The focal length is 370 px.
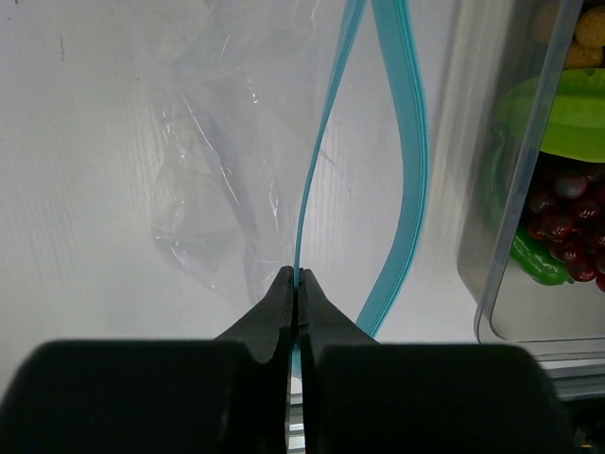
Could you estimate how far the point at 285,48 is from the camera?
24.9 cm

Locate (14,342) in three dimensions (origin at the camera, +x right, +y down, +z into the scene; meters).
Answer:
(-0.246, 0.096, 0.310)

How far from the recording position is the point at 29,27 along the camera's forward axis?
0.746 feet

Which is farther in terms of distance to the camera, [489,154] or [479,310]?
[489,154]

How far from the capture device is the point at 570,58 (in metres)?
0.239

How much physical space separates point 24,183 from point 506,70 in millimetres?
362

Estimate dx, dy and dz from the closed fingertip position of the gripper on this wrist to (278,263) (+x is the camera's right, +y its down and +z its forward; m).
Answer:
(-0.020, 0.008, 0.162)

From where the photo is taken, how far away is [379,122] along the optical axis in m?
0.276

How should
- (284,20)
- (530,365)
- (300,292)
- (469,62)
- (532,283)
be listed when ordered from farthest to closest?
1. (532,283)
2. (469,62)
3. (284,20)
4. (300,292)
5. (530,365)

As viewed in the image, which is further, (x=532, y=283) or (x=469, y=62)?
(x=532, y=283)

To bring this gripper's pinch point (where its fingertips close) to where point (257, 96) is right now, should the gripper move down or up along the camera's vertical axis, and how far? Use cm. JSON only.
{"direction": "up", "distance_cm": 11.3}

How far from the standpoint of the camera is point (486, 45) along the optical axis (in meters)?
0.264

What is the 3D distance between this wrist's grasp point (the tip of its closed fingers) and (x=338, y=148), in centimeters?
15.7

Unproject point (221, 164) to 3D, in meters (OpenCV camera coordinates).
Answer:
(-0.061, -0.049, 0.274)

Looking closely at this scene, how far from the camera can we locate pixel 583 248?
0.844 feet

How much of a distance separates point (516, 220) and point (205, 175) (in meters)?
0.212

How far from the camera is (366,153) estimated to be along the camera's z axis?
0.284 m

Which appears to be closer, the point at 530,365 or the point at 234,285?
the point at 530,365

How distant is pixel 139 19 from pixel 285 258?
0.198 metres

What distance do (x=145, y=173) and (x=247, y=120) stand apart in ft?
0.278

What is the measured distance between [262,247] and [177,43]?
15.9cm

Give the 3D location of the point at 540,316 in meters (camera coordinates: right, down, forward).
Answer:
(0.213, 0.077, 0.329)

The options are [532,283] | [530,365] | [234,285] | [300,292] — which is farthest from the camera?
[532,283]

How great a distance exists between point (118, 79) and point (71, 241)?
0.129 m

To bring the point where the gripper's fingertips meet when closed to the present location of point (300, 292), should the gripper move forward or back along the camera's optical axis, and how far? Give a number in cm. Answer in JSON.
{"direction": "back", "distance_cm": 3.5}

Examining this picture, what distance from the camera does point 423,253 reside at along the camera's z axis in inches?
12.78

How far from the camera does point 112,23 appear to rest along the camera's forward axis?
9.11 inches
